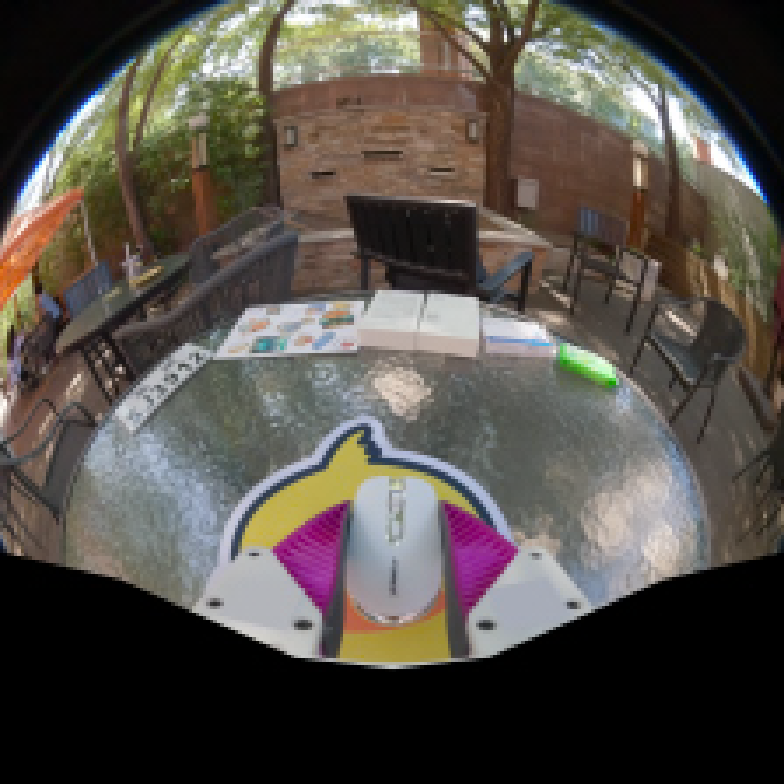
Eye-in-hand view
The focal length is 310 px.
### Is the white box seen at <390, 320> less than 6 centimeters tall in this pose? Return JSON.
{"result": true}

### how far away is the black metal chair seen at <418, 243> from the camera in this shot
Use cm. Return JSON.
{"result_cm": 83.8}

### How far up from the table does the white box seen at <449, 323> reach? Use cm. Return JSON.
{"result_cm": 2.4}

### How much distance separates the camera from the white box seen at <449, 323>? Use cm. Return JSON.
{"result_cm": 38.4}

